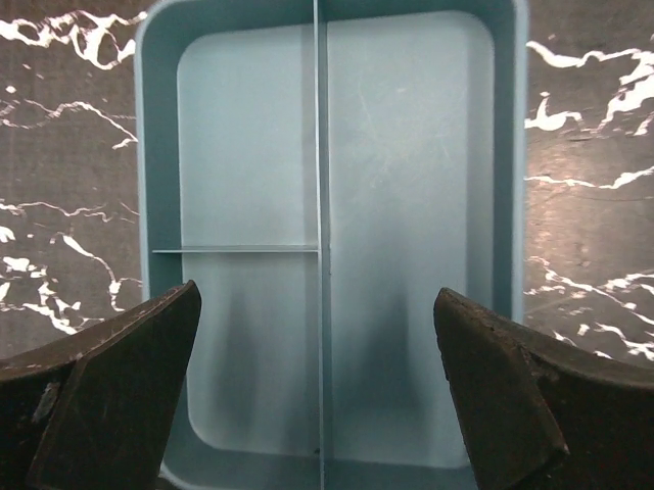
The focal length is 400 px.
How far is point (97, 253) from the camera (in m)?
0.209
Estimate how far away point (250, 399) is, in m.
0.197
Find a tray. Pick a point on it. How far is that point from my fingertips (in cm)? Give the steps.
Where the fingertips would meet: at (314, 298), depth ~ 14.9 cm
Tray: at (409, 153), depth ~ 17.8 cm
Ahead = object depth - fingertip depth = 17.8 - 14.9 = 2.9 cm
Right of the fingertips ~ 4.2 cm
Down from the fingertips ~ -6.1 cm
Distance = sqrt(ahead**2 + right**2 + down**2) = sqrt(2.9**2 + 4.2**2 + (-6.1)**2) = 8.0 cm
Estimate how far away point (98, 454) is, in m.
0.086
